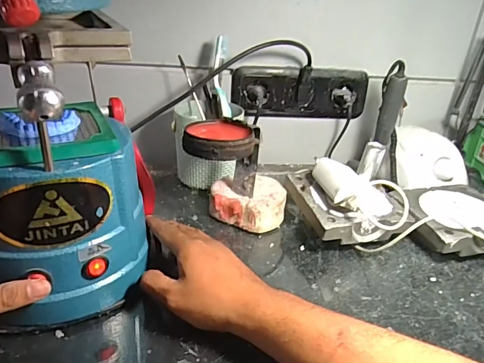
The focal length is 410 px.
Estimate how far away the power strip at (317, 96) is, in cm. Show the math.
Edge pixels: (230, 90), (366, 94)
True span ≈ 21.5 cm
Span in pixels = √((366 − 230)² + (94 − 90)²) = 136 px
Distance = focal length × true span ÷ span in pixels = 410 × 21.5 ÷ 136 = 64.8 cm
